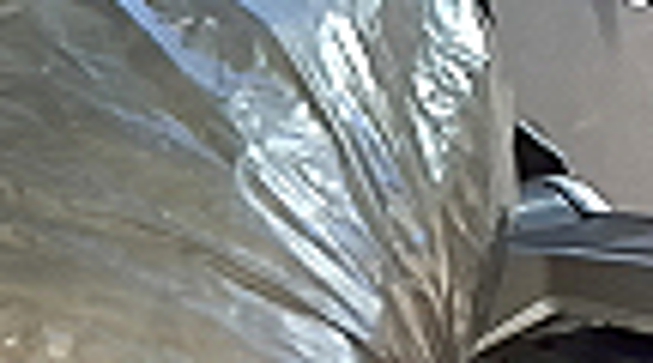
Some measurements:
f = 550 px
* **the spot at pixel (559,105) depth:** 517 mm
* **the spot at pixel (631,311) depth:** 208 mm
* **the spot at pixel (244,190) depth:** 132 mm
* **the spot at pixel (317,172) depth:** 138 mm
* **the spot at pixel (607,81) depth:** 546 mm
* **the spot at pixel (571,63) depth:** 527 mm
